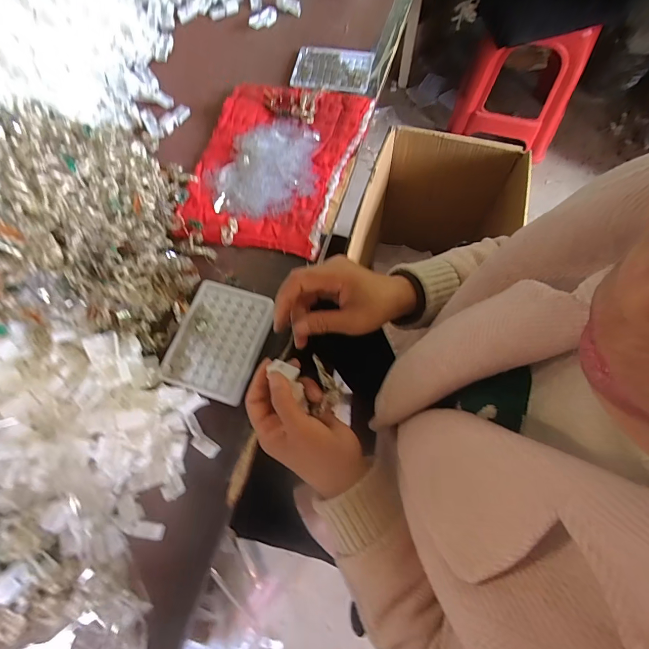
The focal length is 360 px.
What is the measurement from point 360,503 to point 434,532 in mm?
80

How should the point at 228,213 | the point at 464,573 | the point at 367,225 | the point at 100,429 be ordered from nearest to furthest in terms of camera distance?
the point at 464,573
the point at 100,429
the point at 228,213
the point at 367,225

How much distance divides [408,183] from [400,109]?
793 mm

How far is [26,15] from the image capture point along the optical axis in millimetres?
546

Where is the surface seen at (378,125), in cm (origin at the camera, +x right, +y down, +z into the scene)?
(21.2, -78.4, 141.9)

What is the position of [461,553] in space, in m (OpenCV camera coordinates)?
(0.084, 0.141, 0.222)

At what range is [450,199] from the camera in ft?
3.097

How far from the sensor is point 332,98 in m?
0.581

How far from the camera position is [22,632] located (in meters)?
0.319

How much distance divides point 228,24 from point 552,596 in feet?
3.011

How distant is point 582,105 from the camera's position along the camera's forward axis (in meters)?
1.466

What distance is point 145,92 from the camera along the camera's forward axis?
0.606 m

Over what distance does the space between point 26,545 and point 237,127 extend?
23.19 inches

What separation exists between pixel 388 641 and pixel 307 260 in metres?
0.401

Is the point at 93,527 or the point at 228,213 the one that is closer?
the point at 93,527

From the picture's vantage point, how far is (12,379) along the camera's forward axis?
35.7cm

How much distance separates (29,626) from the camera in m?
0.324

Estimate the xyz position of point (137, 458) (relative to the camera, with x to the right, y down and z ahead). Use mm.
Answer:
(-192, 137, 370)

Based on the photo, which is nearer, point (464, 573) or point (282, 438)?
point (464, 573)

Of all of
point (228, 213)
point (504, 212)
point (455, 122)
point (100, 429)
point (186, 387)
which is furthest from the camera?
point (455, 122)

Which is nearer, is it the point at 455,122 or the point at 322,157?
the point at 322,157

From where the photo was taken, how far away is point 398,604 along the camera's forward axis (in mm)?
299

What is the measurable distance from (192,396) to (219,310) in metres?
0.107
